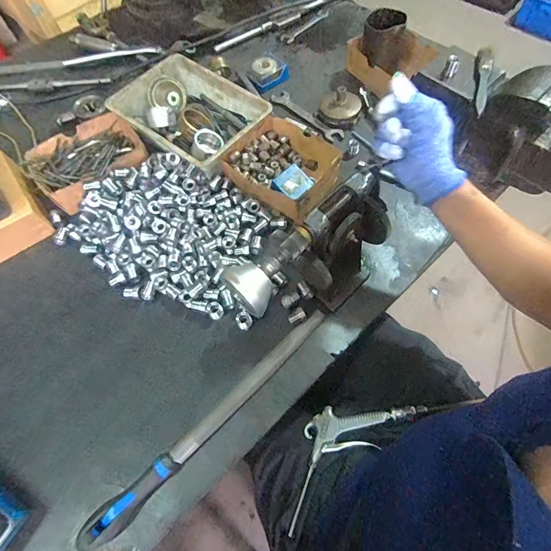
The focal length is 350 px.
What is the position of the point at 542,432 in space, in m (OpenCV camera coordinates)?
(0.234, 0.138, 0.297)

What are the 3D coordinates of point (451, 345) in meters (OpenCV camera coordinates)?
(0.567, 0.226, 1.110)

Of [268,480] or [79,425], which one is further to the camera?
[268,480]

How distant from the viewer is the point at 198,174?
1.942 feet

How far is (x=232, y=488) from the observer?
2.987 feet

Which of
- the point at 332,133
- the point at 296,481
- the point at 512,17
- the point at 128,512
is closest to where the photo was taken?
the point at 128,512

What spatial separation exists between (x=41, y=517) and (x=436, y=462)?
1.547 ft

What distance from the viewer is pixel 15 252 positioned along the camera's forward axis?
579 mm

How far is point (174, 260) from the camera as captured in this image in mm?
525

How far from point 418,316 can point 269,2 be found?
0.997 m

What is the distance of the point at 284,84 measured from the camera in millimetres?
713

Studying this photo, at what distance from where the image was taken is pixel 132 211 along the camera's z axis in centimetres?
55.0

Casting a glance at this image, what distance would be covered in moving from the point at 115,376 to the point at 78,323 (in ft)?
0.330

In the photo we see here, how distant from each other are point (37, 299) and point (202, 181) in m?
0.304

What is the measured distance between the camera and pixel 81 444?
44.9 cm

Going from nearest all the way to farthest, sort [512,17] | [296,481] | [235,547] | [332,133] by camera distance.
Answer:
[296,481]
[332,133]
[235,547]
[512,17]

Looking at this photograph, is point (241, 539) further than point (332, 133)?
Yes

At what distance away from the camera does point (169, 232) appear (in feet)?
1.767

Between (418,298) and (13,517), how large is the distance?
1095 millimetres

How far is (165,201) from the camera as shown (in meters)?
0.555

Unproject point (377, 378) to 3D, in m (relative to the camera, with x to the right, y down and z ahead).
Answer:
(0.157, 0.158, 0.537)

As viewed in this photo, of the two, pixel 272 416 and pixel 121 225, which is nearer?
pixel 272 416

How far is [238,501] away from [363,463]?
539 millimetres
